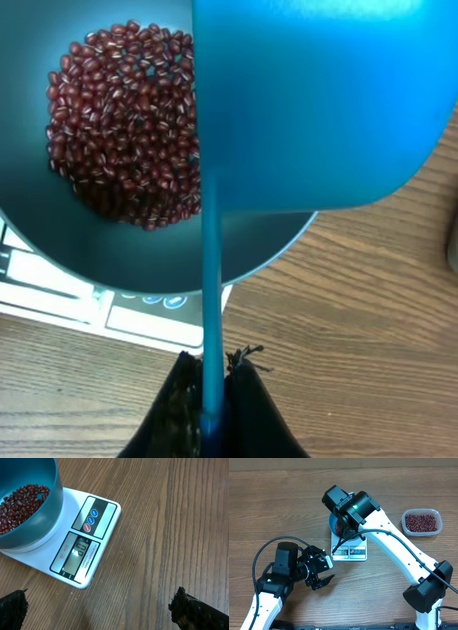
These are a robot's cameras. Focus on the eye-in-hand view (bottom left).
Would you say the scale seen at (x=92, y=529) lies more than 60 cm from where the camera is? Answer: No.
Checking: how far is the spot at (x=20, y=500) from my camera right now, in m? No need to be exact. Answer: That's 0.25 m.
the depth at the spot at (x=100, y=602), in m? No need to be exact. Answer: Estimated at 0.22 m.
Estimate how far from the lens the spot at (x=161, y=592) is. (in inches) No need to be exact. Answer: It's roughly 9 in from the lens.
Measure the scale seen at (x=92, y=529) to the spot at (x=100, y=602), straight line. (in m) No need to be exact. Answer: Around 0.11 m.
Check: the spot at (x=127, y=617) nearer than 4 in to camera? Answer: No.
